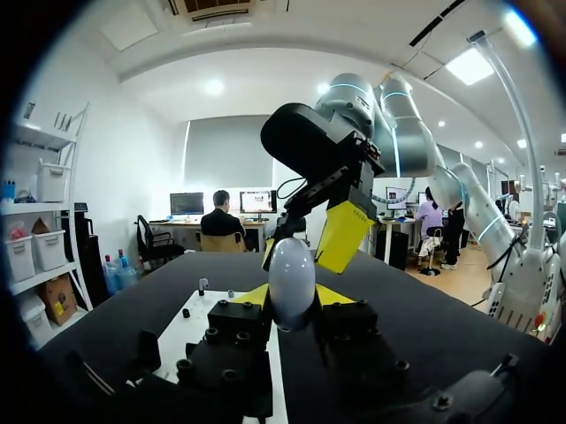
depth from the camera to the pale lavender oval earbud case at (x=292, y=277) 0.093m
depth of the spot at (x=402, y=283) 0.339m
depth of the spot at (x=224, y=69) 1.569m
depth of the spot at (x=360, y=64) 1.485m
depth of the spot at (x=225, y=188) 2.806m
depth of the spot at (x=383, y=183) 2.936m
